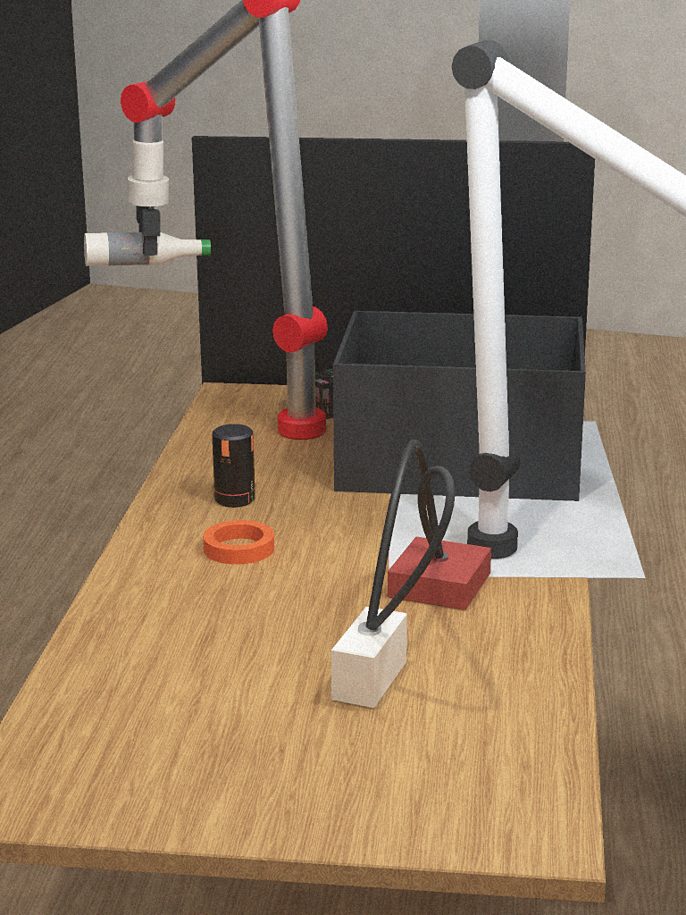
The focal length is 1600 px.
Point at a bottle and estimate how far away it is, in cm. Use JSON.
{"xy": [133, 248], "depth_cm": 294.5}
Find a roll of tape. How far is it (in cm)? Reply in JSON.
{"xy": [238, 551], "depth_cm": 238.2}
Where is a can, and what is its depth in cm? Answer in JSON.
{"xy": [233, 465], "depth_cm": 255.5}
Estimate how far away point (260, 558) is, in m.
2.401
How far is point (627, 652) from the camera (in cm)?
362.5
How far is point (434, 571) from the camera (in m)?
2.263
